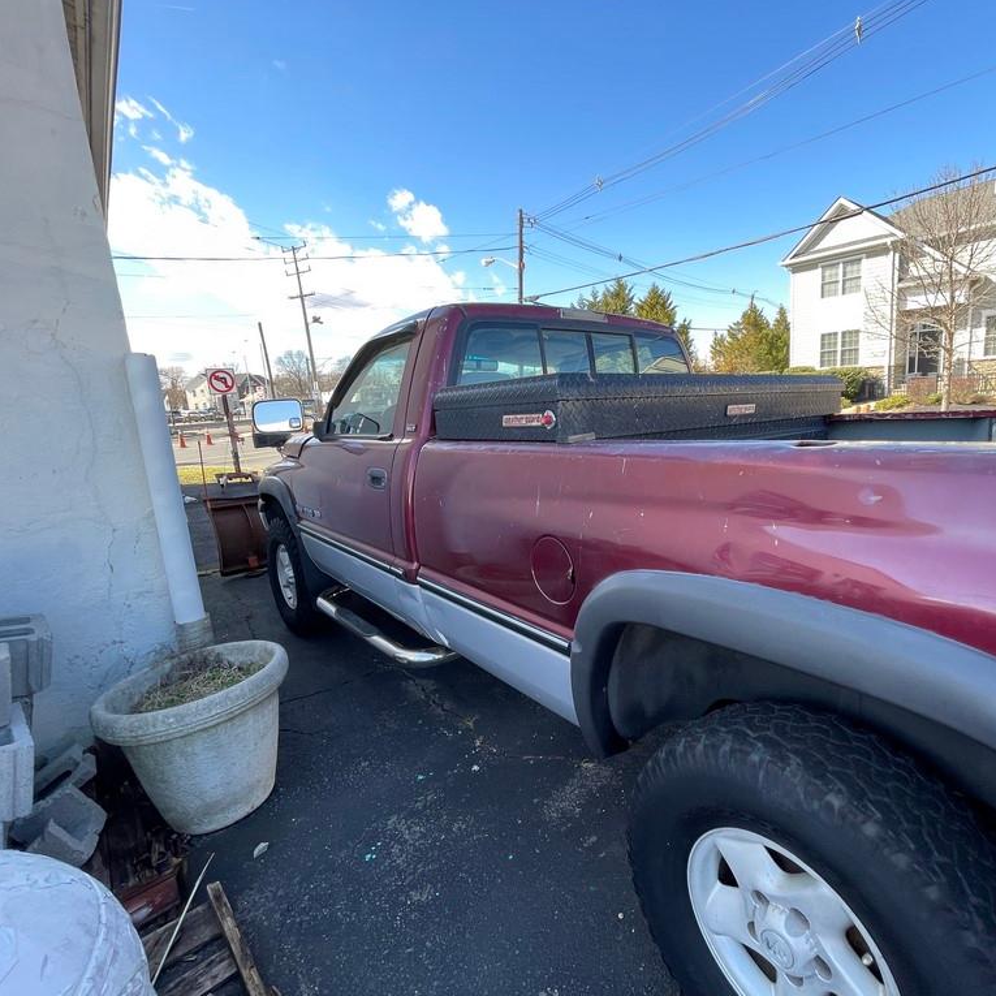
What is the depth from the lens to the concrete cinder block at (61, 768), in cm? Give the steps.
Edge pixels: (34, 778), (95, 760)
Physical span across the view: about 25.7 cm
Apparent span = sqrt((95 - 34)^2 + (778 - 760)^2) = 64 px
Focal length: about 580 px
Distance = focal length * physical span / apparent span = 580 * 25.7 / 64 = 232.9 cm
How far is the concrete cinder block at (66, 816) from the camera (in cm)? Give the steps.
Edge pixels: (9, 832), (106, 813)
Physical span across the view: about 35.5 cm
Apparent span = sqrt((106 - 9)^2 + (832 - 813)^2) = 99 px
Distance = focal length * physical span / apparent span = 580 * 35.5 / 99 = 208.0 cm
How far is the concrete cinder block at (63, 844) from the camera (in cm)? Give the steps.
Edge pixels: (41, 833), (95, 851)
Physical span across the view: about 19.0 cm
Apparent span = sqrt((95 - 41)^2 + (851 - 833)^2) = 57 px
Distance = focal length * physical span / apparent span = 580 * 19.0 / 57 = 193.3 cm
